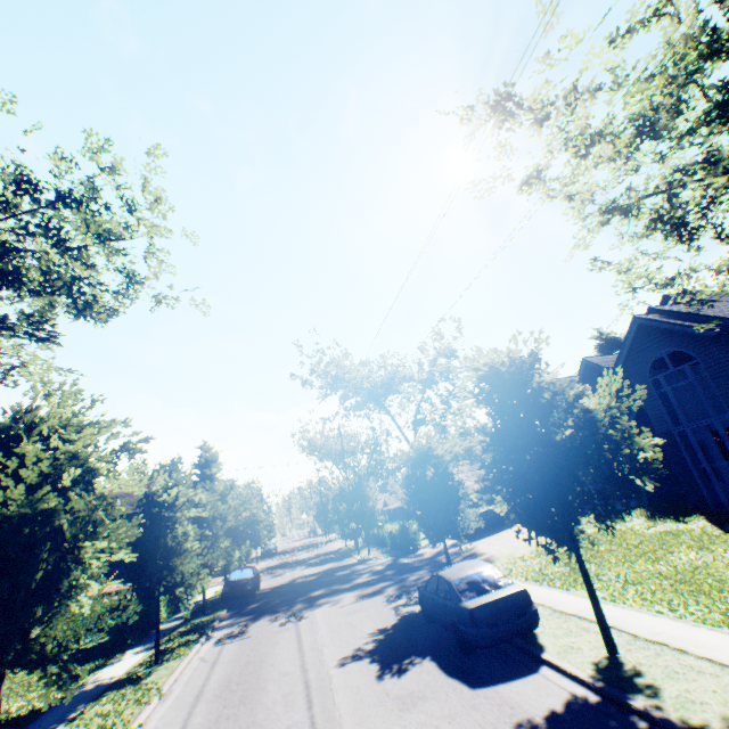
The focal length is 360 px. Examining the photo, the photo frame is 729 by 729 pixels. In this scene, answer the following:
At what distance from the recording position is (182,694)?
9805mm

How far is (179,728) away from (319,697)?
3111mm

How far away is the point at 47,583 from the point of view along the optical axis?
19.7 feet

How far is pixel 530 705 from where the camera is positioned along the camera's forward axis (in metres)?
6.41

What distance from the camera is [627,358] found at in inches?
730

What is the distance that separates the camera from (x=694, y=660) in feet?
21.7

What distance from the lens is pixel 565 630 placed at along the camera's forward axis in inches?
349

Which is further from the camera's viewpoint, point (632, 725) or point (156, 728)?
point (156, 728)

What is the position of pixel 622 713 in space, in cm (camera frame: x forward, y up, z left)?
(577, -552, -408)

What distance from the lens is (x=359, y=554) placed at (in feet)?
107

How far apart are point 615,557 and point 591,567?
100cm

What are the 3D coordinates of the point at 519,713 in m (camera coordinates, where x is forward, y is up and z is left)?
(6.24, -5.98, -2.66)

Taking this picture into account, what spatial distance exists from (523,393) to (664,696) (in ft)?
18.5

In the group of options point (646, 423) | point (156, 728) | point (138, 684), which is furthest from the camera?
point (646, 423)

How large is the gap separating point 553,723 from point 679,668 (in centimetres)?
267

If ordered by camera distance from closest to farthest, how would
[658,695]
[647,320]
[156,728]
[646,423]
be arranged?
[658,695], [156,728], [647,320], [646,423]

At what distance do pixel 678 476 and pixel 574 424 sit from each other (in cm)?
1336

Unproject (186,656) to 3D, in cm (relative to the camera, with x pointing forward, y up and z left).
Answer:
(1262, -1011, 617)

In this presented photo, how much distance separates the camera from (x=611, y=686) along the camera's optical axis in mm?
6312

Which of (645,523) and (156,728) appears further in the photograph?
(645,523)

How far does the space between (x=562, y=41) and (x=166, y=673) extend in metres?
19.7

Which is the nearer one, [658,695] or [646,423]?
[658,695]

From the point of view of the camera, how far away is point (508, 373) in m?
9.12
